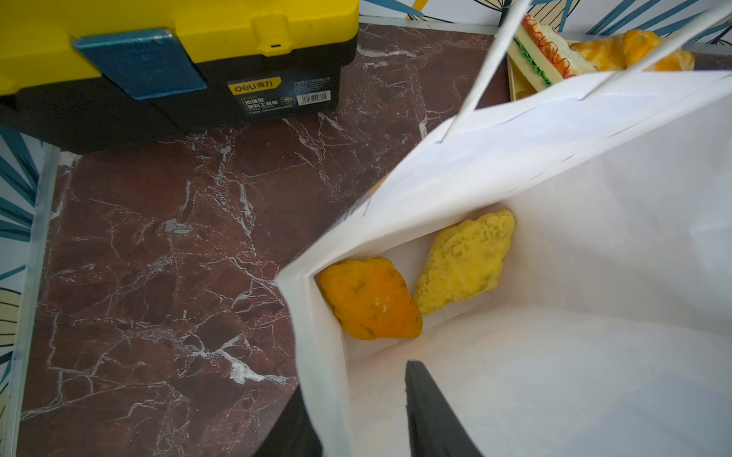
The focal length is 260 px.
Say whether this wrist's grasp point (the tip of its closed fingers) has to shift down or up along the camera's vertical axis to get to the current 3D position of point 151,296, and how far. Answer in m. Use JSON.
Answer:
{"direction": "down", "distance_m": 0.026}

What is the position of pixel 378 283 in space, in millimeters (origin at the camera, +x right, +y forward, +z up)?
(12, 258, -53)

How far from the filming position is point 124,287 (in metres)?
0.302

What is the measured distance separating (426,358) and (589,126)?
0.209 metres

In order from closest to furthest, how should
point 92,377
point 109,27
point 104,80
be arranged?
point 109,27, point 104,80, point 92,377

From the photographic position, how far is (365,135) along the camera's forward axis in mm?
363

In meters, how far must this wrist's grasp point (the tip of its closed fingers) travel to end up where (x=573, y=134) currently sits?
0.123

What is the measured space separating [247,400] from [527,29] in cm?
57.8

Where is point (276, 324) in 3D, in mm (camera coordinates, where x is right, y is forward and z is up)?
(-110, 315, -112)

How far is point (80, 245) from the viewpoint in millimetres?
302

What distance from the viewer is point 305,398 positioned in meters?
0.068

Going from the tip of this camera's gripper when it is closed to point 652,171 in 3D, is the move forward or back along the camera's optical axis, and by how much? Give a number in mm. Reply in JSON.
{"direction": "forward", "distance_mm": 41}

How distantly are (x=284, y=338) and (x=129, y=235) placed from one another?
0.725 ft

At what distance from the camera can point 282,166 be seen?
343 millimetres

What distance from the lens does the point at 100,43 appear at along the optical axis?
182 millimetres

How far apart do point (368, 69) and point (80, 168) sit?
389 mm

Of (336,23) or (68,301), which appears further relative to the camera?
(68,301)

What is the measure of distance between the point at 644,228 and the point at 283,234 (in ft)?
1.064

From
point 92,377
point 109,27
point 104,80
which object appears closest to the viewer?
point 109,27

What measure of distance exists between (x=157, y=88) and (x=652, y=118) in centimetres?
34.1

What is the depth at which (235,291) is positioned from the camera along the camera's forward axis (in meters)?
0.315

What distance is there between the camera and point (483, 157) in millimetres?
101

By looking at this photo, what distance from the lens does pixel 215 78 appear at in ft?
0.792

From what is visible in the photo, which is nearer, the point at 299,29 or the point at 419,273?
the point at 299,29

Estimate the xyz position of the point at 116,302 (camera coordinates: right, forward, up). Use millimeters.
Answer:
(-291, 299, -82)

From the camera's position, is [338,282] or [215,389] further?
[215,389]

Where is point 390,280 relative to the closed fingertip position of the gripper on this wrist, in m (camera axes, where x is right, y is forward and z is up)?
(0.026, 0.172, -0.002)
